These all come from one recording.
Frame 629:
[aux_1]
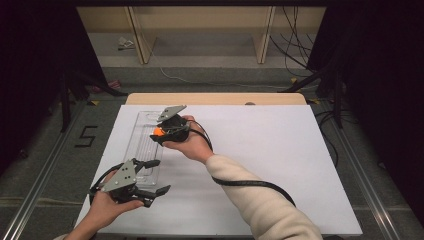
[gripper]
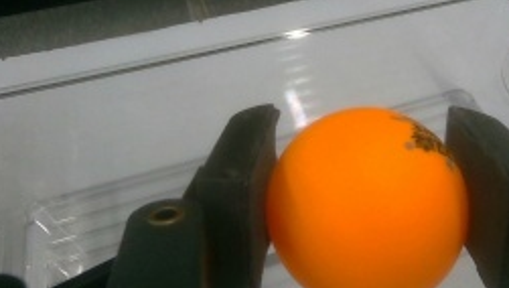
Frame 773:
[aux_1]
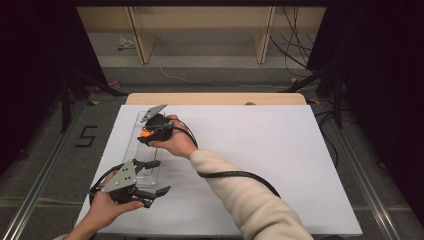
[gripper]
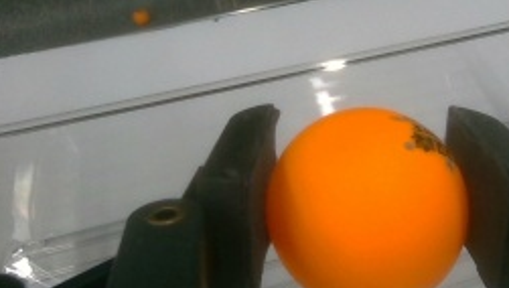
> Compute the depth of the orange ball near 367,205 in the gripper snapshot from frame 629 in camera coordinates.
Estimated at 6.6 centimeters.
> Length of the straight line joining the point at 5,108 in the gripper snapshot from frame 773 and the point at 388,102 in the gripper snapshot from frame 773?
19.5 centimeters
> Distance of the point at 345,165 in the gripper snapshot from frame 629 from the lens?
Approximately 6.9 centimeters.
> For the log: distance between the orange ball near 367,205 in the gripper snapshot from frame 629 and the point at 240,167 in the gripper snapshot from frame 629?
It's about 2.0 centimeters.
